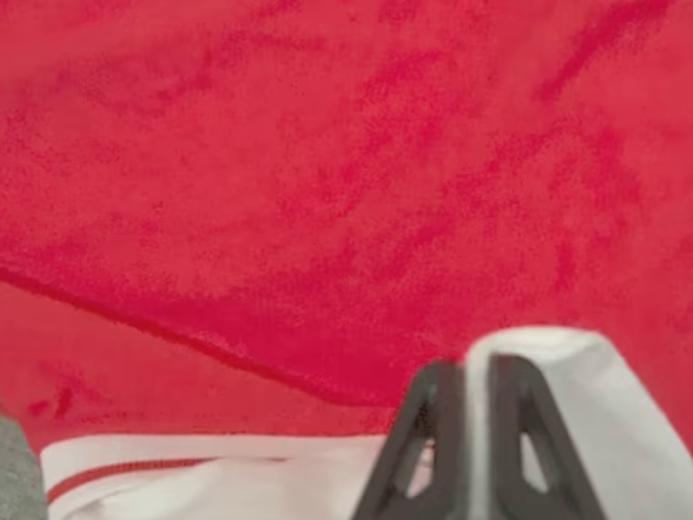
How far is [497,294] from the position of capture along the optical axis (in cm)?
18.4

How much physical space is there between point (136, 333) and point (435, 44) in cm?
9.5

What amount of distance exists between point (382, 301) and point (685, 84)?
81 mm

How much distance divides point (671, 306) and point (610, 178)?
3.1 centimetres

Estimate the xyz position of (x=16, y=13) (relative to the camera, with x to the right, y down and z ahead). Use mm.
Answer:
(-82, -62, 230)

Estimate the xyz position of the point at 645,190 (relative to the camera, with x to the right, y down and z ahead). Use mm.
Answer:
(64, -15, 180)

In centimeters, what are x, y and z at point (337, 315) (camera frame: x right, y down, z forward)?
(-0.1, 1.2, 19.4)

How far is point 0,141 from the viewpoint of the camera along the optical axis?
0.738 ft

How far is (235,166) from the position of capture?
20.6cm

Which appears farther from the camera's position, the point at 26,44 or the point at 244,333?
the point at 26,44

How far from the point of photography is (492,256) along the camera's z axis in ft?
0.610

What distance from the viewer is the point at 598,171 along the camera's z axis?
0.184 m

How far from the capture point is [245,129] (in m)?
0.207

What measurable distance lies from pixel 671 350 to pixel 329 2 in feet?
0.368

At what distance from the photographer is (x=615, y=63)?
0.188 m

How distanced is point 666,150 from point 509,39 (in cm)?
4.4

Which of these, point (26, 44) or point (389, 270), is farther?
point (26, 44)

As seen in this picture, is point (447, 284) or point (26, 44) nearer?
point (447, 284)

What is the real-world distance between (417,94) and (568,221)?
0.046m

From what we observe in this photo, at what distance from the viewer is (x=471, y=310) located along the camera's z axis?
7.28 inches

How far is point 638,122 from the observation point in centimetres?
18.4
